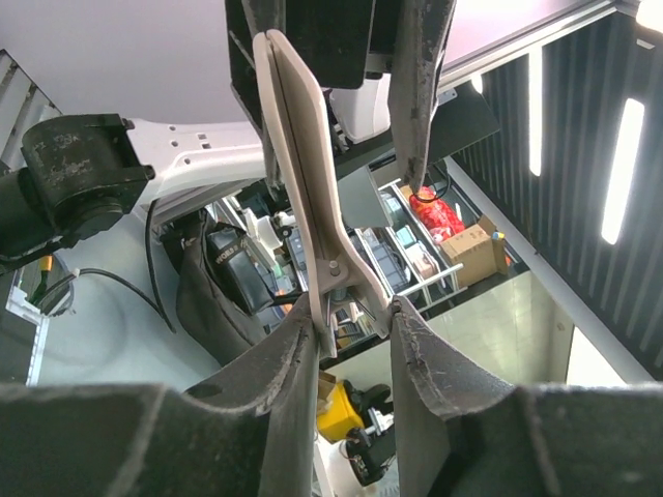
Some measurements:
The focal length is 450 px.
Camera distance of the point at (349, 155)? Round it. Say it as you would aloud.
Answer:
Twenty inches.
Q: distance between the point at (642, 376) and the point at (149, 286)? Round it. Say it as you would aloud.
Answer:
One hundred sixty inches.
depth of the point at (149, 286)
Round it. Say it as you would aloud.
Answer:
Twenty-six inches.
From this vantage point, how far off is the point at (642, 376)? Round it. Say it as you would aloud.
Answer:
One hundred thirty-five inches.
So how far is the point at (656, 456) from the point at (639, 69)? Round it. Say it as you would aloud.
Answer:
One hundred twelve inches.
Quick one: depth of the point at (607, 110)? Round it. Say it as you would aloud.
Answer:
One hundred one inches.
